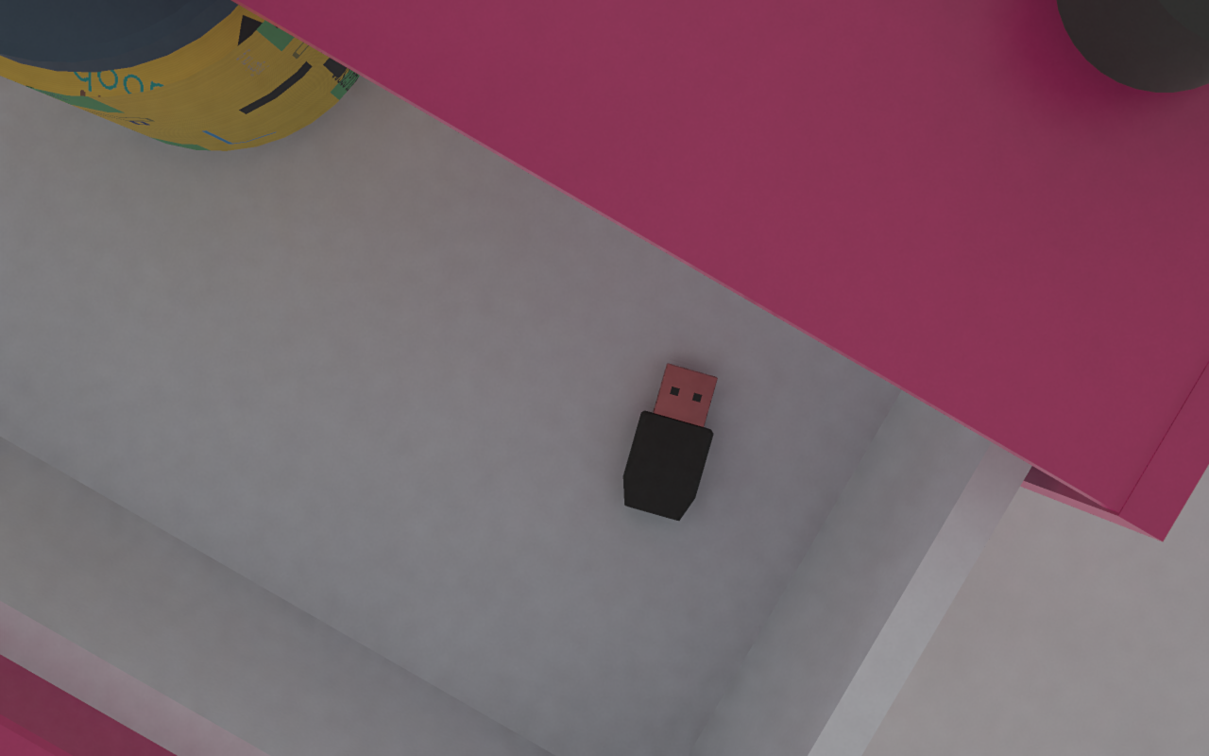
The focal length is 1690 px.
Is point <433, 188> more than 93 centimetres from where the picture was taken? Nope.
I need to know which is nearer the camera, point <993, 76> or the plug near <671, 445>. Point <993, 76>.
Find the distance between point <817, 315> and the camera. Approximately 25.3 centimetres.
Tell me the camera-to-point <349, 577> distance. Approximately 39.3 centimetres.
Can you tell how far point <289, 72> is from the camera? Approximately 33.1 centimetres.
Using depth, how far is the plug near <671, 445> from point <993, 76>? Approximately 15.1 centimetres.
